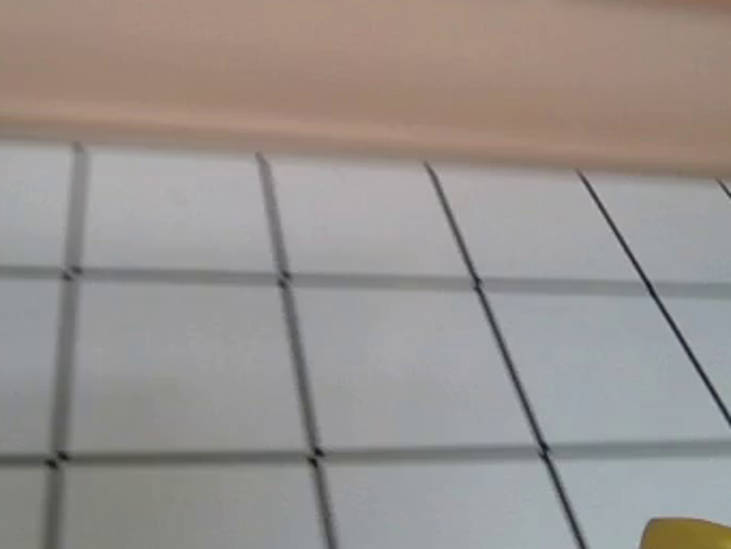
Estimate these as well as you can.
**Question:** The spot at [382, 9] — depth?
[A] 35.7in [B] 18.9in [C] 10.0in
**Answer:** B

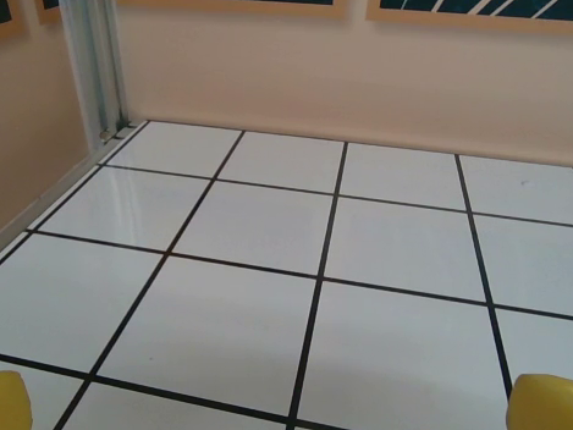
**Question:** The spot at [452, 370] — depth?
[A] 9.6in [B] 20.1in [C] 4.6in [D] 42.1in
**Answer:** A

